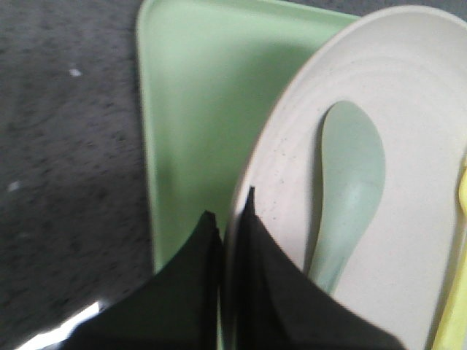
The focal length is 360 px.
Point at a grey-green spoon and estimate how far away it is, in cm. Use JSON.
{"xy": [352, 153], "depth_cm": 18.1}
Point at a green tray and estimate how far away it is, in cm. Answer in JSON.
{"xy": [220, 58], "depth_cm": 22.6}
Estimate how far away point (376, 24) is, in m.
0.150
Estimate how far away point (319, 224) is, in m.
0.179
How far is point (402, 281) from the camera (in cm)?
20.8
